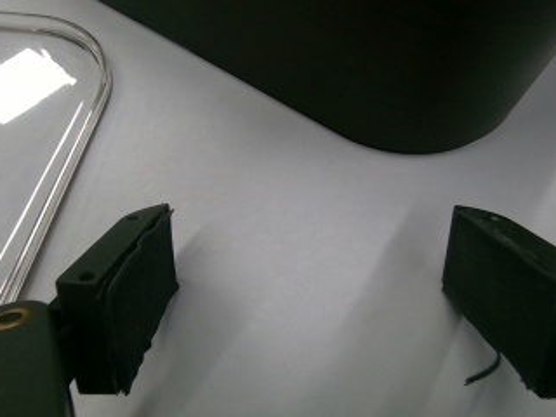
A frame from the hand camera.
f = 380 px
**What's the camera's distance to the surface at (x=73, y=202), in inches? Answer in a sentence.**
Along the camera's viewing axis, the surface at (x=73, y=202) is 4.5 inches out.

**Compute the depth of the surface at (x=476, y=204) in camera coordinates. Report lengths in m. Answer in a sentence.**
The depth of the surface at (x=476, y=204) is 0.114 meters.

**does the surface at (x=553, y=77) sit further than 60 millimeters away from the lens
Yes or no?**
yes

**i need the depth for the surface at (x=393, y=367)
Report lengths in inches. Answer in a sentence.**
The distance from the camera to the surface at (x=393, y=367) is 3.6 inches.

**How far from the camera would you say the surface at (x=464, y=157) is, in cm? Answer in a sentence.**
The z-distance from the camera to the surface at (x=464, y=157) is 12.2 centimeters.

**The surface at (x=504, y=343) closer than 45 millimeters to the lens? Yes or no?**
no

